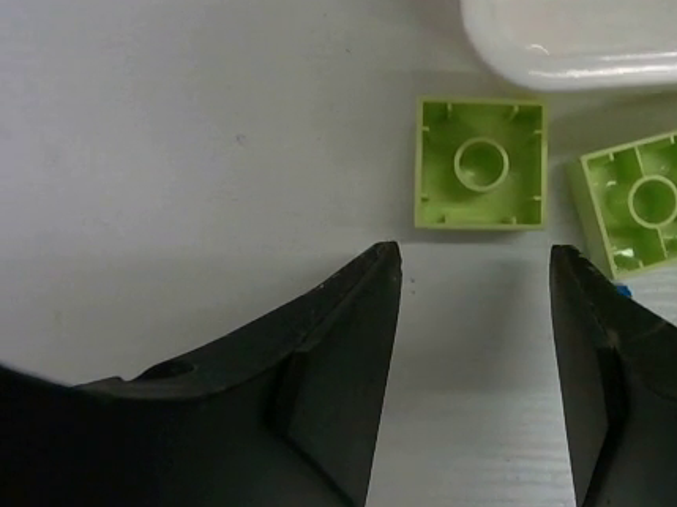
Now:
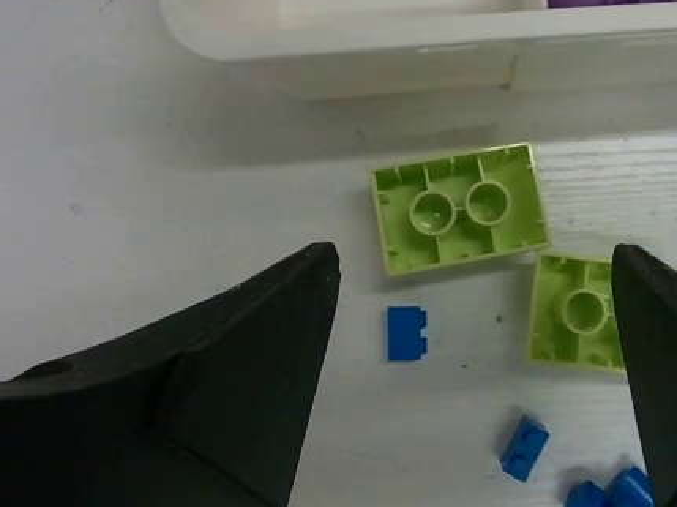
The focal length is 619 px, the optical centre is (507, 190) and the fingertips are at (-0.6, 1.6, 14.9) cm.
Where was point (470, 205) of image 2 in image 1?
out of view
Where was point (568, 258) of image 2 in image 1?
out of view
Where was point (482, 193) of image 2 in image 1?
out of view
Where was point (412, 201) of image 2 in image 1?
[631, 188]
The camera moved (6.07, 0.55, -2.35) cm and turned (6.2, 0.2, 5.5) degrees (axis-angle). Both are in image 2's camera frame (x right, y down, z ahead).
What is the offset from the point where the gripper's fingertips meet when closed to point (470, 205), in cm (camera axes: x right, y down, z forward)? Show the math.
Match in image 1: out of view, so can't triangulate
Depth by eye ≈ 17.9 cm
Right of the camera = (x − centre x) × depth ÷ focal length = (470 − 507) × 17.9 ÷ 619 = -1.1 cm
Down from the camera = (y − centre y) × depth ÷ focal length = (205 − 190) × 17.9 ÷ 619 = 0.4 cm
From the fingertips = (right, down, depth) − fingertips = (-1.1, 0.4, 17.9) − (-0.6, 1.6, 14.9) = (-0.5, -1.2, 3.0) cm
If I closed now, would that point be between the fingertips? no
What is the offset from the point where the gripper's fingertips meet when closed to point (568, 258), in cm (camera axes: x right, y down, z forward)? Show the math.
Match in image 1: out of view, so can't triangulate
Depth by eye ≈ 17.6 cm
Right of the camera = (x − centre x) × depth ÷ focal length = (568 − 507) × 17.6 ÷ 619 = 1.7 cm
Down from the camera = (y − centre y) × depth ÷ focal length = (258 − 190) × 17.6 ÷ 619 = 1.9 cm
From the fingertips = (right, down, depth) − fingertips = (1.7, 1.9, 17.6) − (-0.6, 1.6, 14.9) = (2.3, 0.3, 2.7) cm
If I closed now, would that point be between the fingertips? no
